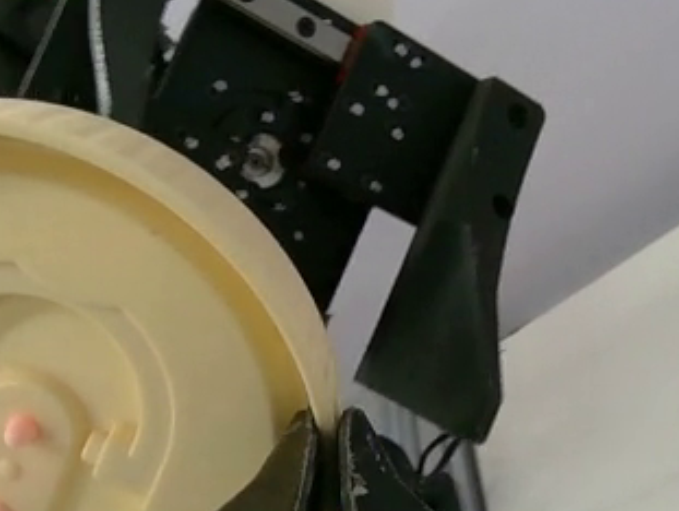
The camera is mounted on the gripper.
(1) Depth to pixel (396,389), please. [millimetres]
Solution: I'd say 225 mm.
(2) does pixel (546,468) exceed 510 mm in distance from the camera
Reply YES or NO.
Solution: YES
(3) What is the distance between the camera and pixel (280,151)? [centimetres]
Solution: Close to 25.7 cm.
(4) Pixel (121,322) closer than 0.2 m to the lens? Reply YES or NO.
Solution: YES
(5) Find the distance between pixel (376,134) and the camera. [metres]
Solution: Approximately 0.254 m.
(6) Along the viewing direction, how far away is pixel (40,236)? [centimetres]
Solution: Estimated at 13.7 cm.
